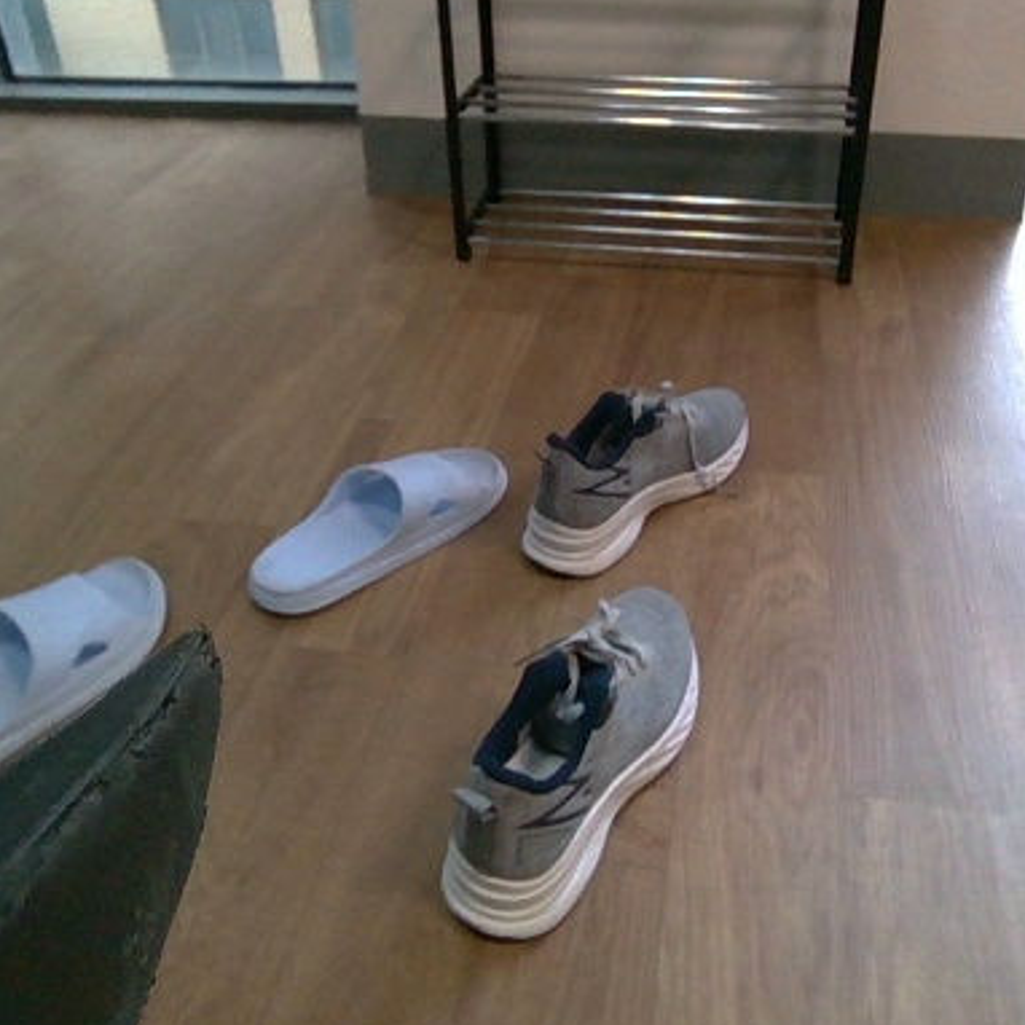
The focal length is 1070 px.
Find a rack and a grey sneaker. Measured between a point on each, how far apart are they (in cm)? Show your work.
Rack: at (508, 216), depth ≈ 153.4 cm
Grey sneaker: at (597, 720), depth ≈ 61.7 cm
Gap in the image plane ≈ 48.9 cm
Depth gap = 153.4 − 61.7 = 91.7 cm
Straight-line distance = √(gap in the image plane² + depth gap²) = √(48.9² + 91.7²) = 103.9 cm
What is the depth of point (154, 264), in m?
1.42
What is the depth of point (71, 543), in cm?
92.1
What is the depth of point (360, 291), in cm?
134.7
